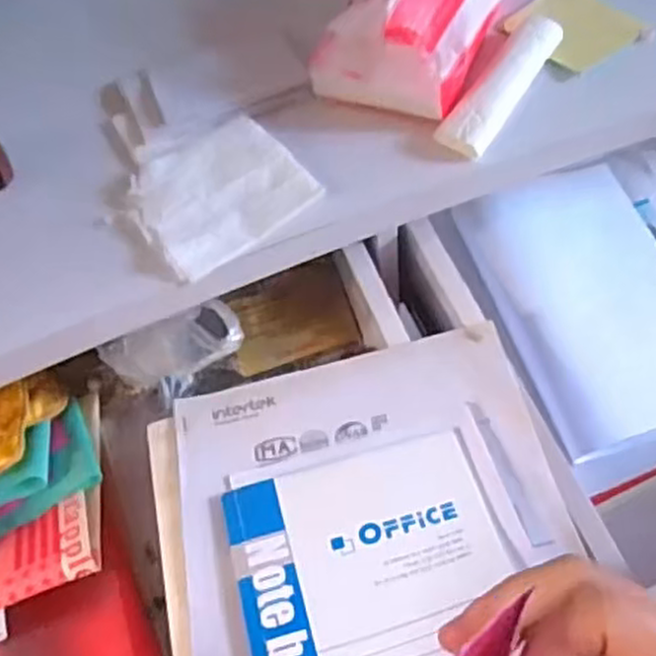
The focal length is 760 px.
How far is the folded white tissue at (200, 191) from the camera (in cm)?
46.7
